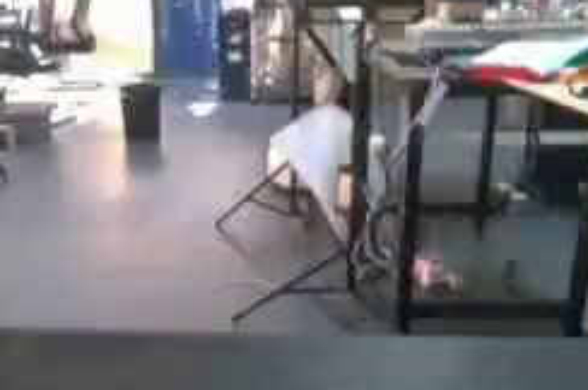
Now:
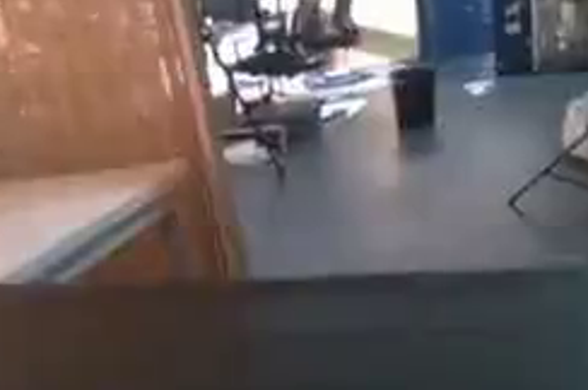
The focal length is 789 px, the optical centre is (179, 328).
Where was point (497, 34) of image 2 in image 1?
[222, 60]
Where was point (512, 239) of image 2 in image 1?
[214, 259]
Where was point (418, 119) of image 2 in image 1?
[144, 133]
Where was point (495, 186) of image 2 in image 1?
[207, 206]
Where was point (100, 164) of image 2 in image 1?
out of view
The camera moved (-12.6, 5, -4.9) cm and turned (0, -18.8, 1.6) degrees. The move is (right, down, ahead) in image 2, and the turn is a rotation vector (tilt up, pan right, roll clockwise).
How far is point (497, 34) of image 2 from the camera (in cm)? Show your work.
Same point in image 1: (222, 60)
Lens distortion: small
Corrected for the turn = (222, 60) rotated by (0, 18.8, -1.6) degrees = (488, 35)
Parallax in x = 488 - 497 = -9 px, too small to triangulate
Depth by eye ~ 626.4 cm
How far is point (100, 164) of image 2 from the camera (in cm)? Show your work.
Same point in image 1: out of view, so can't triangulate
Depth by eye ~ 168.9 cm
